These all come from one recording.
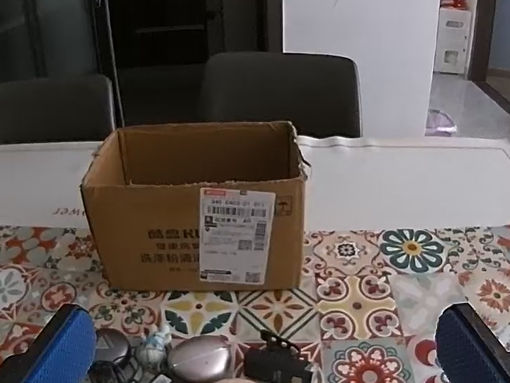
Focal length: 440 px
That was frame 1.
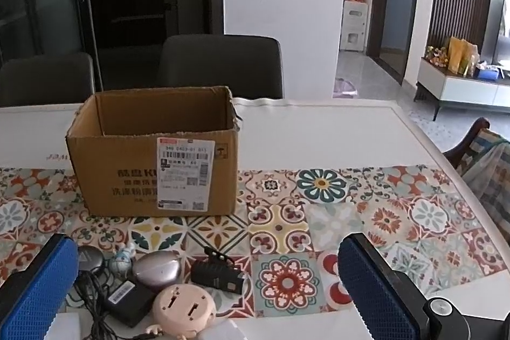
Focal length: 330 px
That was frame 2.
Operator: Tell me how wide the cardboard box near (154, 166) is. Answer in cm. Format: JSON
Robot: {"result_cm": 23.7}
